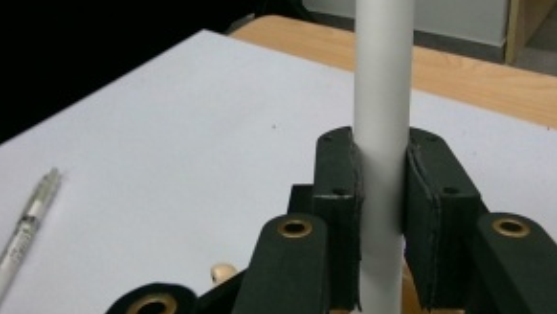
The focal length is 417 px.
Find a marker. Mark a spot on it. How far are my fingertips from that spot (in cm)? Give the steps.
Where the fingertips would meet: pixel (372, 167), depth ≈ 11.2 cm
Marker: pixel (383, 98), depth ≈ 9.3 cm
Ahead = object depth - fingertip depth = 9.3 - 11.2 = -1.9 cm
Right of the fingertips ≈ 0.1 cm
Down from the fingertips ≈ -1.7 cm
Total distance = √(ahead² + right² + down²) = √((-1.9)² + 0.1² + (-1.7)²) = 2.6 cm
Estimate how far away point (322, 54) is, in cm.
46.2
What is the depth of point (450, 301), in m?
0.080
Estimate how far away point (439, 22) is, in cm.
152.0
